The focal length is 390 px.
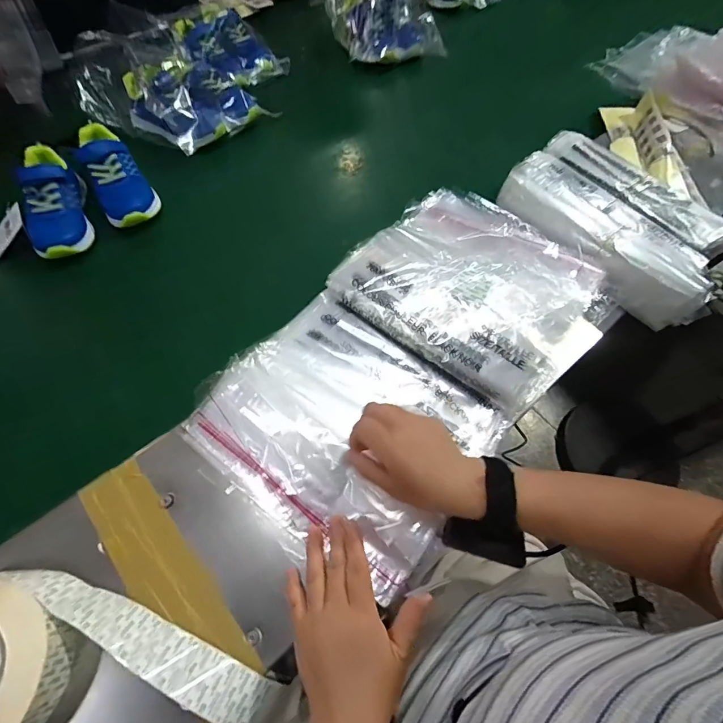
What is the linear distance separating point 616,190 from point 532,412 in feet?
2.598

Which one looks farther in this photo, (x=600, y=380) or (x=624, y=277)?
(x=600, y=380)

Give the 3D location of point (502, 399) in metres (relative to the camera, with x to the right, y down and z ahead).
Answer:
(0.155, 0.041, 0.429)

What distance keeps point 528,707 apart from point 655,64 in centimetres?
111.2

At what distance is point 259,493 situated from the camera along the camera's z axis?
38.9 cm

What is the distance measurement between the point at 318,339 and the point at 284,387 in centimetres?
7.1

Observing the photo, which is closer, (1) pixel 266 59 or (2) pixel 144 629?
(2) pixel 144 629

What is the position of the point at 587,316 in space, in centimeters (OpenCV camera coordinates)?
(28.5, -5.7, 49.2)

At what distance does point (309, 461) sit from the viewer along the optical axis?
399mm

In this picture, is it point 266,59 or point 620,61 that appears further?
point 620,61

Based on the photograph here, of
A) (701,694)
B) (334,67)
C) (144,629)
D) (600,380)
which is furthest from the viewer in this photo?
(600,380)

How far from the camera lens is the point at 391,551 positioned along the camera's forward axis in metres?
0.369

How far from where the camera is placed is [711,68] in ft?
2.632

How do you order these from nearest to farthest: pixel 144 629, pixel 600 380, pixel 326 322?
pixel 144 629
pixel 326 322
pixel 600 380

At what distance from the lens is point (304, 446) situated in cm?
40.4

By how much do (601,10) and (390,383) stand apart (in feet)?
3.954

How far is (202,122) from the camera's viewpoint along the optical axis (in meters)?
0.623

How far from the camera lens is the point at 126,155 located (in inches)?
22.76

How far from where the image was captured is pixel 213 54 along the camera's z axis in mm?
717

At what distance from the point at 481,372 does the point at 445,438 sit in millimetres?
127

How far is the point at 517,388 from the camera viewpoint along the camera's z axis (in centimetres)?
42.6

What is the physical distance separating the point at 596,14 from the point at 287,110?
81.0cm

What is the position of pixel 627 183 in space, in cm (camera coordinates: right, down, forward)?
(39.2, -26.2, 57.6)
